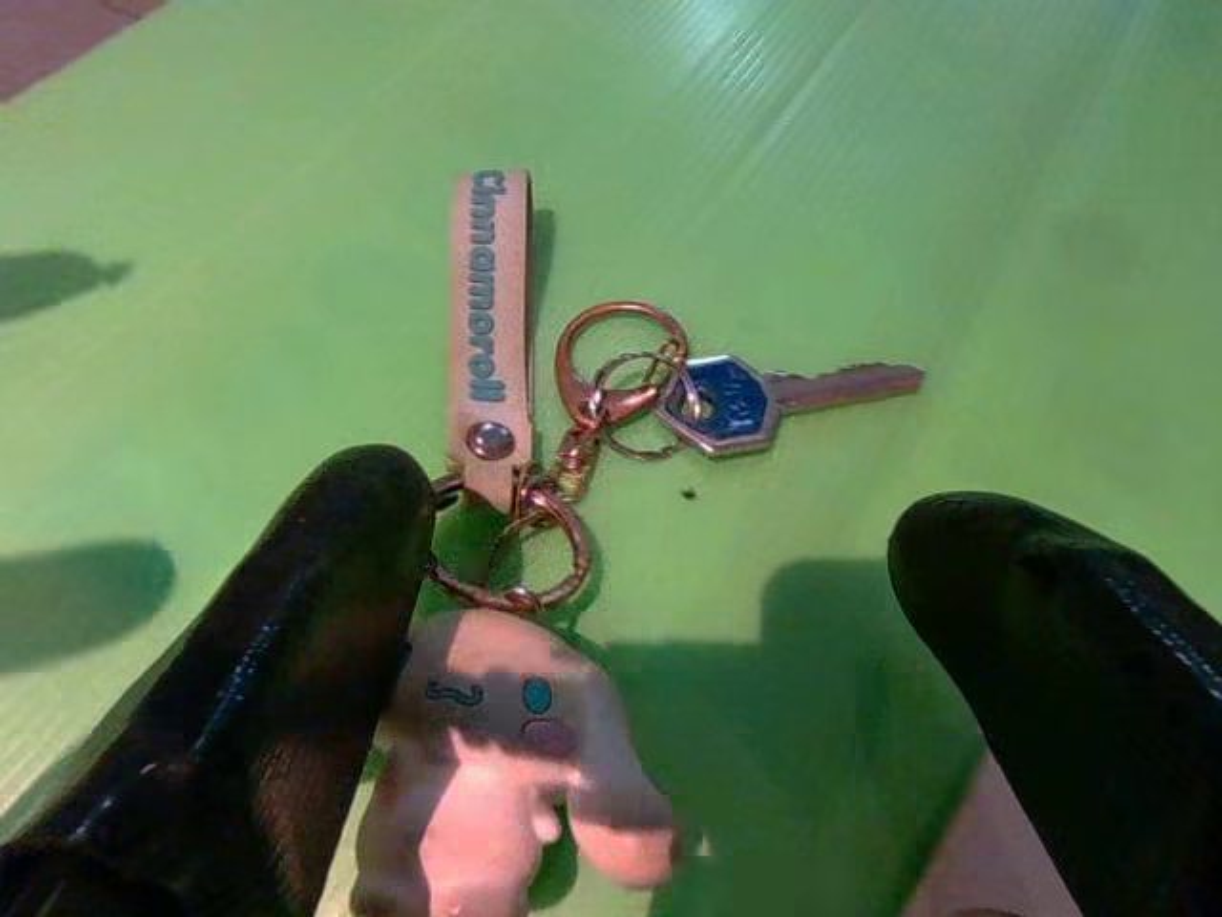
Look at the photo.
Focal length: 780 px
The tan strap at [476, 306]: how wide in centimetres? Answer in a sentence.
A gripper closing on the tan strap at [476, 306] needs an opening of about 1.3 centimetres.
how far between the blue-headed key at [764, 396] and the tan strap at [476, 306]
I need it in centimetres. Answer in a sentence.
A straight line from the blue-headed key at [764, 396] to the tan strap at [476, 306] would be 5.1 centimetres long.
Of the tan strap at [476, 306] and the pink charm at [501, 765], which has the smaller depth? Answer in a sentence.
Out of the tan strap at [476, 306] and the pink charm at [501, 765], closest to the camera is the pink charm.
